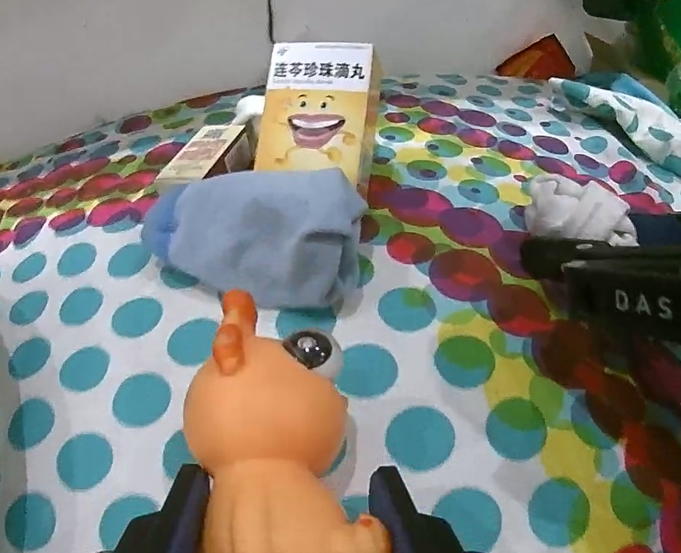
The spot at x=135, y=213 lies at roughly 9.7 inches from the camera.
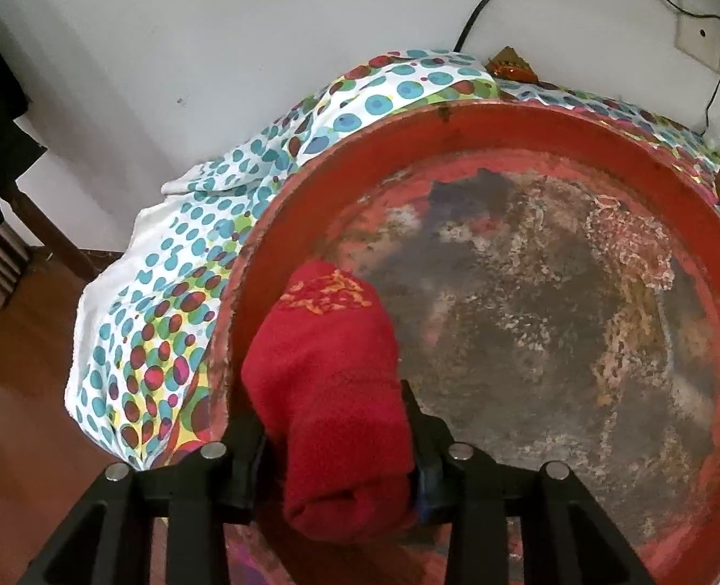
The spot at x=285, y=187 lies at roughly 6.6 inches from the camera.
